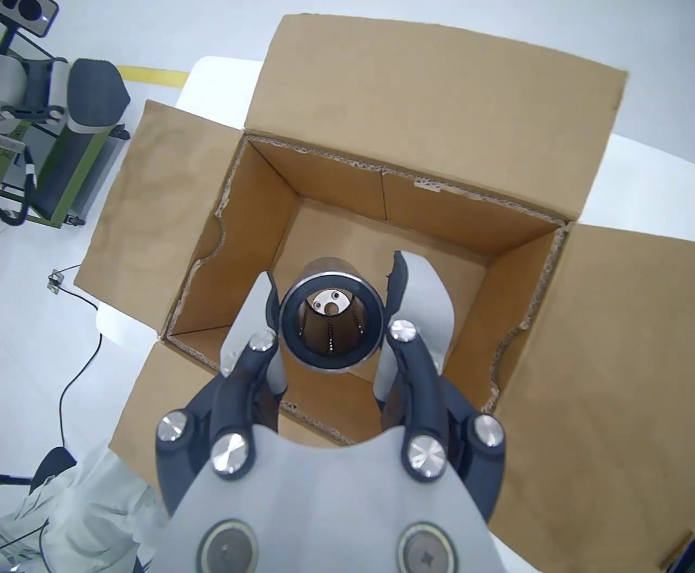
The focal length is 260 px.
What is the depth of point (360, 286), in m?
0.110
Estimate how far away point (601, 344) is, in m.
0.151
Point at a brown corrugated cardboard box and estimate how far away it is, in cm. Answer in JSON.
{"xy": [459, 148], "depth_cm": 19.6}
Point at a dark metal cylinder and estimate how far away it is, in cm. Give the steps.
Pixel: (332, 345)
Edge pixels: (294, 282), (368, 357)
Span in the image = sqrt((368 - 294)^2 + (357 - 282)^2) = 105 px
Physical span ≈ 4.5 cm
Depth = focal length * physical span / span in the image = 260 * 4.5 / 105 = 11.1 cm
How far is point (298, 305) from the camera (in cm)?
11.4
